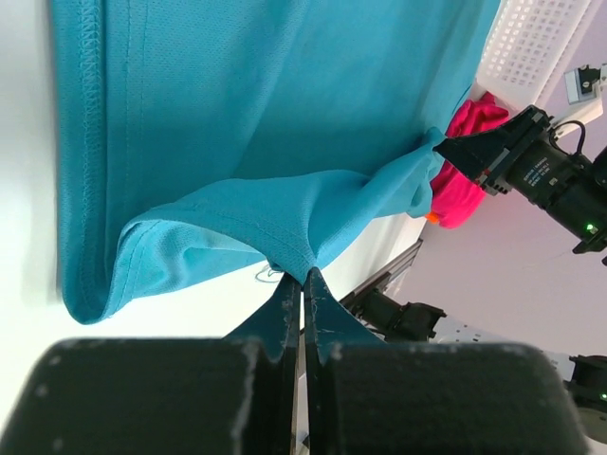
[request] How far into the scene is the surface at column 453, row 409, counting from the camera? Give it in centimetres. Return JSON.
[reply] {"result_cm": 3.1}
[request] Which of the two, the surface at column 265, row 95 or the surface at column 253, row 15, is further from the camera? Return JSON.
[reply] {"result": "surface at column 265, row 95"}
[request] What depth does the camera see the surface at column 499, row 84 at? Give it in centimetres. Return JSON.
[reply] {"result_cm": 58.3}
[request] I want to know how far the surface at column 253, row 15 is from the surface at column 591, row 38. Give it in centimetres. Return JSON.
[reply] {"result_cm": 78.5}
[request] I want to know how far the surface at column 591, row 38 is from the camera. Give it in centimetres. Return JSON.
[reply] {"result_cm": 68.6}
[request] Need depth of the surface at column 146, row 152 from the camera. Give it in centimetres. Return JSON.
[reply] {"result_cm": 17.9}
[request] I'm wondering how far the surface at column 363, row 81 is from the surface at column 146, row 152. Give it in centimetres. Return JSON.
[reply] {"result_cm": 20.9}
